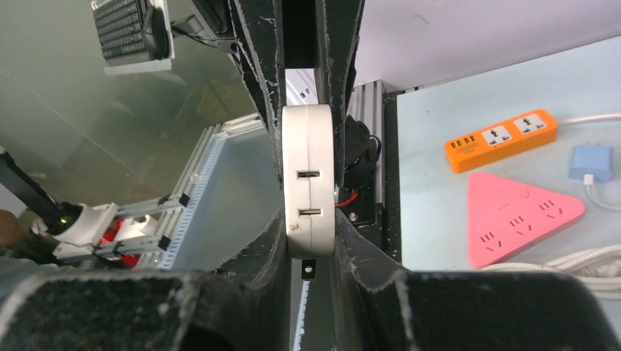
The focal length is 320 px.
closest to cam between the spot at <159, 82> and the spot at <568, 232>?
The spot at <568, 232>, it seems.
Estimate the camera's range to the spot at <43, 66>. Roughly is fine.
The spot at <43, 66> sits about 112 centimetres away.
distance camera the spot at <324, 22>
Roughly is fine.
12 centimetres or so.
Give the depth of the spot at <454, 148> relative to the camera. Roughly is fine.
It's roughly 52 centimetres from the lens.
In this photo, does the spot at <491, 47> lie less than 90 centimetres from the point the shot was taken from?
Yes.
